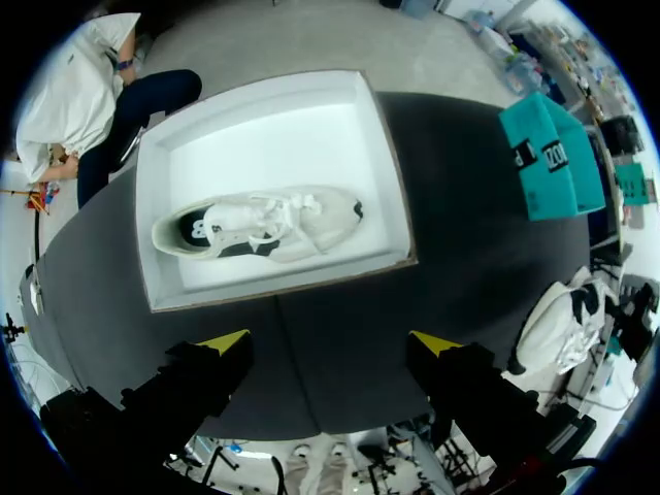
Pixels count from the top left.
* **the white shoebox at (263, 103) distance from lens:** 28 cm.
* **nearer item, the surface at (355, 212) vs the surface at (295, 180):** The surface at (355, 212).
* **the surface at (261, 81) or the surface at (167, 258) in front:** The surface at (261, 81).
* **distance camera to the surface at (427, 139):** 34 cm.
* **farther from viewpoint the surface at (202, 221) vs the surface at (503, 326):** The surface at (503, 326).
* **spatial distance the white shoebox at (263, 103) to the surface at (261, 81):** 6 cm.
